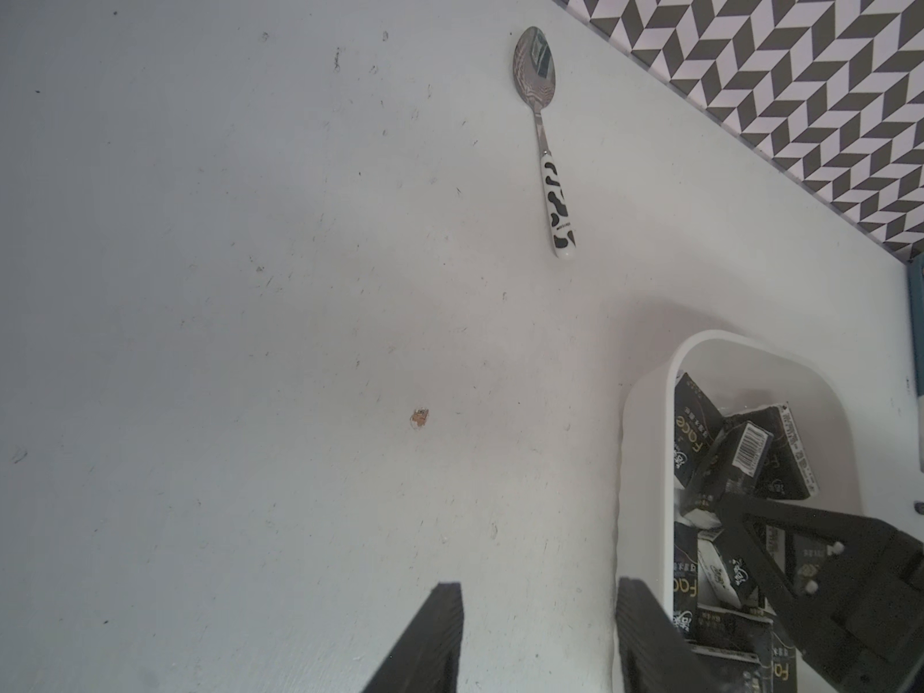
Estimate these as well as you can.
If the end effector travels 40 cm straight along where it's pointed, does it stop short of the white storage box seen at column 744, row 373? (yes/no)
No.

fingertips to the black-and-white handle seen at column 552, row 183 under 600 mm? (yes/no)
Yes.

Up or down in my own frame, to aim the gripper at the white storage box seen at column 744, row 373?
Down.

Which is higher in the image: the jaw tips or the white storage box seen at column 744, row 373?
The white storage box seen at column 744, row 373.

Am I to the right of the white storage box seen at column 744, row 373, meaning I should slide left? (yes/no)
No.

